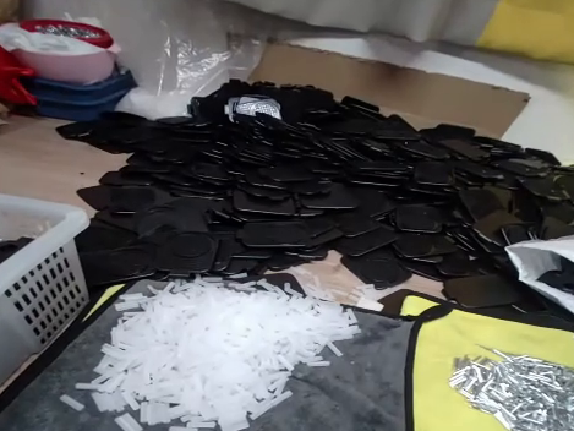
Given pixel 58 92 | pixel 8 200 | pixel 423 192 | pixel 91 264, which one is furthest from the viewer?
pixel 58 92

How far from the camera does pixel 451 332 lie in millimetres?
346

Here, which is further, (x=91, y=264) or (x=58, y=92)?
(x=58, y=92)

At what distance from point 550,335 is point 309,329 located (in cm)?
23.7

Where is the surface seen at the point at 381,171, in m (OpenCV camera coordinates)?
(0.139, -0.079, 0.605)

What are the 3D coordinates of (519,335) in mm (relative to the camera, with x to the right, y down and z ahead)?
(229, 153, 344)

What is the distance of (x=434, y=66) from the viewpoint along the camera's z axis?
791mm

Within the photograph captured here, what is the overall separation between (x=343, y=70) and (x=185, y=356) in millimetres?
771

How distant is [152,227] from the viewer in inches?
17.84

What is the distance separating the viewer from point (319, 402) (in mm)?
263

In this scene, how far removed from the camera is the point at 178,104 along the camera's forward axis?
0.816 meters

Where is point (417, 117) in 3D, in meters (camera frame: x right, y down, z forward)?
(0.262, -0.246, 0.860)

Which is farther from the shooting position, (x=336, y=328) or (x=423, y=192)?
(x=423, y=192)

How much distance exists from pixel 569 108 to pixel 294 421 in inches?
34.67

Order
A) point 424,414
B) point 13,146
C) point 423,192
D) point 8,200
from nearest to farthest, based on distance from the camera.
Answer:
point 424,414 < point 8,200 < point 423,192 < point 13,146

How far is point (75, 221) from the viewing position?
299 mm

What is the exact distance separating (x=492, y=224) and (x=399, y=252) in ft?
0.463

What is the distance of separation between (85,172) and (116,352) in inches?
17.14

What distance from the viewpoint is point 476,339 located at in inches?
13.34

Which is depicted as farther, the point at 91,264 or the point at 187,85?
the point at 187,85

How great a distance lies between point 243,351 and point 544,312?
33.8 centimetres

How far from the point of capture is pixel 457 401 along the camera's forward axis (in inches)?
10.65

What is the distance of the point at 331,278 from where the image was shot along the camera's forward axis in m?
0.429
